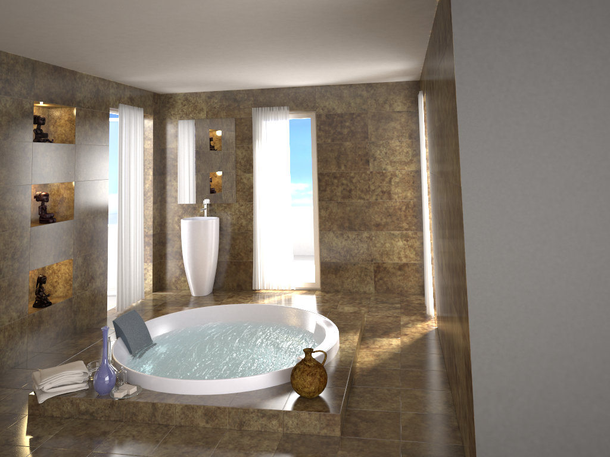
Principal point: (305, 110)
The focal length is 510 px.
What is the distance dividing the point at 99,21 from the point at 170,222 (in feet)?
12.6

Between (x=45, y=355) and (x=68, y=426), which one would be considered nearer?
(x=68, y=426)

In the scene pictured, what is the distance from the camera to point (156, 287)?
644 centimetres

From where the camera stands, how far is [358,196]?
6190mm

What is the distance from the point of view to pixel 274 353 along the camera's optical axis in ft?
13.2

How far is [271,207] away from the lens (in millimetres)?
6365

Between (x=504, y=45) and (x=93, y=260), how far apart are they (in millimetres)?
4512

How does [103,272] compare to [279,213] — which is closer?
[103,272]

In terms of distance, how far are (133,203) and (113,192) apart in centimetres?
71

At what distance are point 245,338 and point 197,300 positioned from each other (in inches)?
69.8

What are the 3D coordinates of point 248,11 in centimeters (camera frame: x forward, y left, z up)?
(319, 35, 62)

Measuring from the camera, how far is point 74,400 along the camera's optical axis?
127 inches

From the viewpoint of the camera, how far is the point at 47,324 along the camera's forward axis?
176 inches

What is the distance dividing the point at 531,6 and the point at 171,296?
5.36 metres

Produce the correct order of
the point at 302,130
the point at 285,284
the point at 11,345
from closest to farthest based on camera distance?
the point at 11,345 → the point at 285,284 → the point at 302,130

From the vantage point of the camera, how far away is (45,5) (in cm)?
298

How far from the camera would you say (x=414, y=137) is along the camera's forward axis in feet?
20.1

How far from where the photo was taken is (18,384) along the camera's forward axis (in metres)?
3.74

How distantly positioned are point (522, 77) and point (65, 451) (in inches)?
123

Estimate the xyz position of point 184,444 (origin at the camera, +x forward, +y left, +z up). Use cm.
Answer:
(288, 67, -187)

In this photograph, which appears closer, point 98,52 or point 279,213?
point 98,52

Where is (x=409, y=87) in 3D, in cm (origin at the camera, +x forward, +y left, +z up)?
(620, -126, 27)

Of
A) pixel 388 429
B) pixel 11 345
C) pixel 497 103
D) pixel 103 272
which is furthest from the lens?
pixel 103 272
